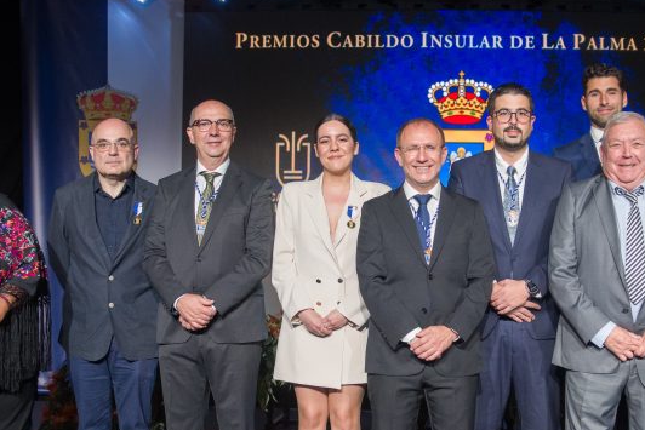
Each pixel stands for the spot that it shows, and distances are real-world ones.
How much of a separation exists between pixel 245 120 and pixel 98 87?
1.38 metres

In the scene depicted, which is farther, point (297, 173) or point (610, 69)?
point (297, 173)

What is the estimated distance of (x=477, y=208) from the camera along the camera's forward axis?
10.7 ft

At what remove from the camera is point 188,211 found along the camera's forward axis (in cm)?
356

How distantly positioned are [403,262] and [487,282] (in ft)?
1.12

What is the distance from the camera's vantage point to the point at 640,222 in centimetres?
311

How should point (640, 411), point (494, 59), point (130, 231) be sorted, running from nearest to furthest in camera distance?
point (640, 411), point (130, 231), point (494, 59)

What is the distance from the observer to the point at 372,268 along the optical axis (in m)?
3.21

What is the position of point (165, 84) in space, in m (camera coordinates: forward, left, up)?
(7.70, 1.42, 1.18)

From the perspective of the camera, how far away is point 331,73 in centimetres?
753

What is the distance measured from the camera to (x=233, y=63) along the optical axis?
25.1 feet

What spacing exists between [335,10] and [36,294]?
4820 millimetres

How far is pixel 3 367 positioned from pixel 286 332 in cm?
111

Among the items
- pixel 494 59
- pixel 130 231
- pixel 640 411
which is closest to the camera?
pixel 640 411

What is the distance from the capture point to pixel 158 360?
3.61m

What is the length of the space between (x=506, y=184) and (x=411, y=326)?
2.73ft

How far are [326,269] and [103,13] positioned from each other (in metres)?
5.23

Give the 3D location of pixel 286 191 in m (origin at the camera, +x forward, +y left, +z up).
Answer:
(3.55, 0.15, 0.10)

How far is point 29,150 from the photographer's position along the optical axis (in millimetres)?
7629

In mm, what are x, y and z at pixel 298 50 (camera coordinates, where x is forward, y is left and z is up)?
(7574, 206, 1478)

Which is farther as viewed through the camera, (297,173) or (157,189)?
(297,173)

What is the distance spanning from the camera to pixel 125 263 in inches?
143

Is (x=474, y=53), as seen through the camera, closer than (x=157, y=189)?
No
